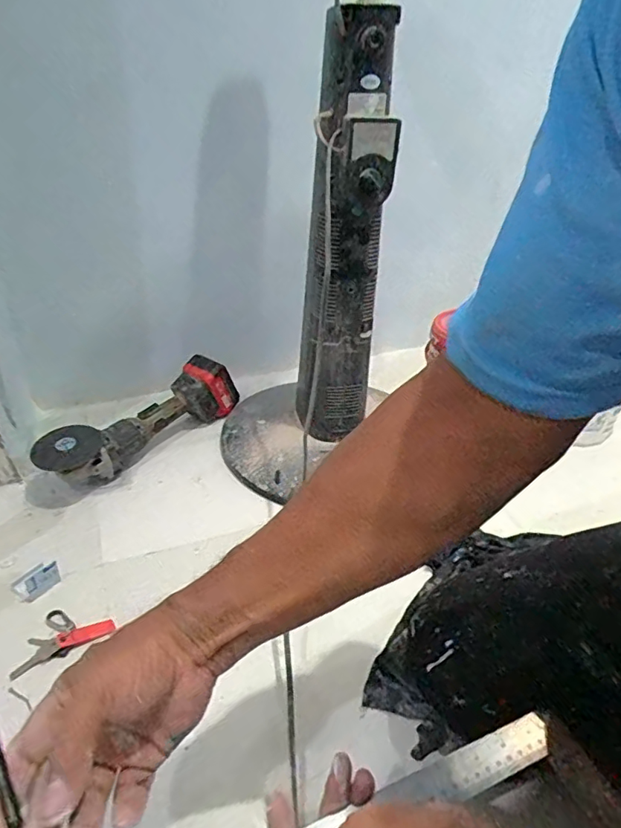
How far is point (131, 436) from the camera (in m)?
0.849
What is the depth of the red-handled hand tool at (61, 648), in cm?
61.9
